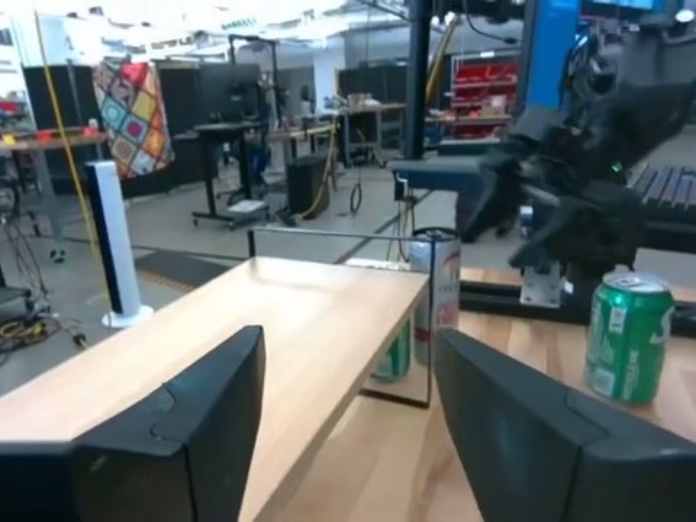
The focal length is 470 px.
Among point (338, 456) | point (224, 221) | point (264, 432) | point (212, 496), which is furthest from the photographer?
point (224, 221)

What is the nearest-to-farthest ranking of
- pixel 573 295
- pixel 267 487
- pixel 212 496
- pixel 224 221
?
pixel 212 496 < pixel 267 487 < pixel 573 295 < pixel 224 221

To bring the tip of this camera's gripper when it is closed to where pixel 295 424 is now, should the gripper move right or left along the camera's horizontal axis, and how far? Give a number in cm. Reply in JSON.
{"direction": "left", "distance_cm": 2.9}

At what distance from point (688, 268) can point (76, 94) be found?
530.0cm

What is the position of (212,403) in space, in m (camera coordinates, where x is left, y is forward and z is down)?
(0.020, 0.066, 0.021)

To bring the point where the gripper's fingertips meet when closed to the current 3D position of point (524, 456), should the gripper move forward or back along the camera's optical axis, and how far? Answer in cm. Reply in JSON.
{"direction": "back", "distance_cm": 3.8}

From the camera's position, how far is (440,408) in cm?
49.3

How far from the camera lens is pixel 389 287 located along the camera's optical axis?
42.0 cm

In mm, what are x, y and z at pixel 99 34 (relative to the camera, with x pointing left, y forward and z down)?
(2762, 4968, -2519)

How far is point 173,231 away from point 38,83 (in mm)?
2144

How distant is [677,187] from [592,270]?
512mm

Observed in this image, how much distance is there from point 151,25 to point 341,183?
9.093 feet

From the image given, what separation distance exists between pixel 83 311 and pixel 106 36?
3736mm

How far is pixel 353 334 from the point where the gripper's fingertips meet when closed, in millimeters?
234

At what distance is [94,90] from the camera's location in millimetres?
4977

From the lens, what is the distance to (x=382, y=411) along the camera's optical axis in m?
0.49

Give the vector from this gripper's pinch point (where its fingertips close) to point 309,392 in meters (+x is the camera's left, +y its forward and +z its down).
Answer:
(0.023, 0.164, 0.057)

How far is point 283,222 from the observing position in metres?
4.31

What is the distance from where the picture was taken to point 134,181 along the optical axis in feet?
17.70

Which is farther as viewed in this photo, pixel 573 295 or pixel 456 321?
pixel 573 295

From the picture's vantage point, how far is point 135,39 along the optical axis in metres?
5.13

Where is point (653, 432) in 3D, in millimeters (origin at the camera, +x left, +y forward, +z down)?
(-40, 64, 22)

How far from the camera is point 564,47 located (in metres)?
0.94

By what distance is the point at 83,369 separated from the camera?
30.1 centimetres

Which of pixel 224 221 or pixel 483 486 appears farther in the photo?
pixel 224 221

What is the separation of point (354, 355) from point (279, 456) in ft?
0.33

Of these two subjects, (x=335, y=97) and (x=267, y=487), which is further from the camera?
(x=335, y=97)
